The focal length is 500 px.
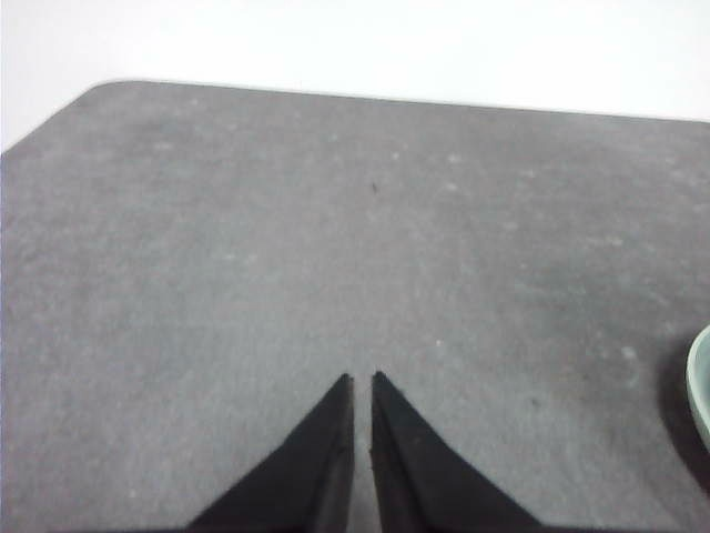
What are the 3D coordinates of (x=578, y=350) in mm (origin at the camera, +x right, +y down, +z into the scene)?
(132, 51, 311)

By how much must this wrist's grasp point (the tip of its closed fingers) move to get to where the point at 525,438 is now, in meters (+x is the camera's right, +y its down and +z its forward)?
(0.080, 0.056, 0.131)

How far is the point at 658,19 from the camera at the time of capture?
26.02 inches

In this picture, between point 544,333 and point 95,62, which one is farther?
point 95,62

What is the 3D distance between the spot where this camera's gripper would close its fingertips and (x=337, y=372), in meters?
0.16

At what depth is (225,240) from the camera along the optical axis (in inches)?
14.91

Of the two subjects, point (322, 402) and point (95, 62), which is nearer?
point (322, 402)

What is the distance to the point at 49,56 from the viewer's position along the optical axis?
0.65 m

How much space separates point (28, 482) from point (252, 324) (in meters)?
0.13

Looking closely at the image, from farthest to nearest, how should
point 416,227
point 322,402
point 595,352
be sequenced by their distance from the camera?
1. point 416,227
2. point 595,352
3. point 322,402

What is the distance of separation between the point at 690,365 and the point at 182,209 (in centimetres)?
36.4

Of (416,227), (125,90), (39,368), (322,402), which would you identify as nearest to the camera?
(322,402)

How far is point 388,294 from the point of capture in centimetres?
34.1

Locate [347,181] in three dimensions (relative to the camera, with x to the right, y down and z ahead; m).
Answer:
(-0.015, -0.082, 0.481)

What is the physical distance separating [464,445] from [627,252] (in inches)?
10.08

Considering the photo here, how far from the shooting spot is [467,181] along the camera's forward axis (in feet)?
1.65

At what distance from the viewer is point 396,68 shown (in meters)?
0.68

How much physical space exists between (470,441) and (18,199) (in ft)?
1.27

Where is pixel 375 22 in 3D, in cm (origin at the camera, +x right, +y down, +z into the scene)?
(1.6, -31.4, 64.9)

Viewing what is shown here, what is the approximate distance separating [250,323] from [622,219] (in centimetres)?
35.1

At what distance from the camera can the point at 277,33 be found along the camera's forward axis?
0.65 meters

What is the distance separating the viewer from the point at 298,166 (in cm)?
50.1

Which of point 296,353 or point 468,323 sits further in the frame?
point 468,323

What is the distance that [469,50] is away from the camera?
2.209ft

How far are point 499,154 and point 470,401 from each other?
370mm

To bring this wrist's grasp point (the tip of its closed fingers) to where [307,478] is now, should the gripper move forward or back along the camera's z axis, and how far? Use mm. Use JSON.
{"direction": "back", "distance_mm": 45}

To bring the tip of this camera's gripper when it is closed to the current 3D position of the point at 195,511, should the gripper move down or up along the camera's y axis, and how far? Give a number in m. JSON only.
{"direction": "down", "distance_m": 0.072}
